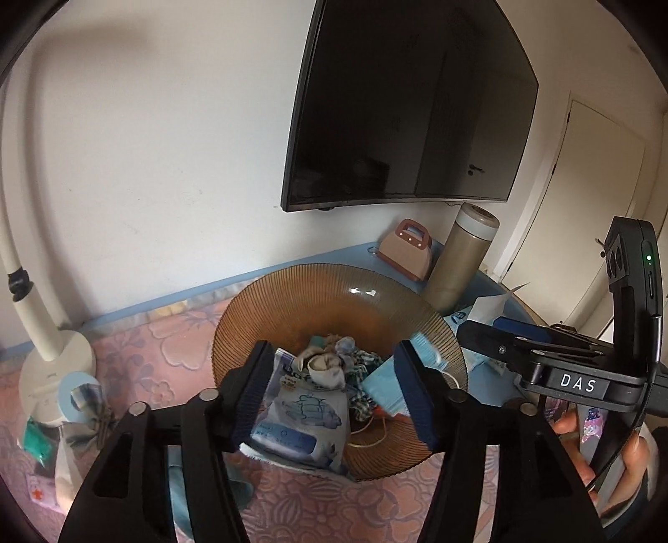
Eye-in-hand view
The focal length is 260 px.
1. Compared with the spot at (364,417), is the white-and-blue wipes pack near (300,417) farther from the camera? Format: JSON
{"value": false}
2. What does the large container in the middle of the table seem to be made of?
Ribbed amber glass or plastic
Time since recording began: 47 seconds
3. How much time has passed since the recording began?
47 seconds have passed since the recording began.
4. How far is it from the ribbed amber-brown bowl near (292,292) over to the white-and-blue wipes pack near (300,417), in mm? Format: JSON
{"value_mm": 188}
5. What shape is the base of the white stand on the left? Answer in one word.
Round
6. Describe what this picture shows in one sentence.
A black gripper reaches towards a brown bowl holding a white-and-blue pack, a blue face mask and bundled fabric items on a table with a pink floral covering, below a wall-mounted screen.
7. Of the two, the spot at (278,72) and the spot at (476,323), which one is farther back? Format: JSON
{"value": "spot at (278,72)"}
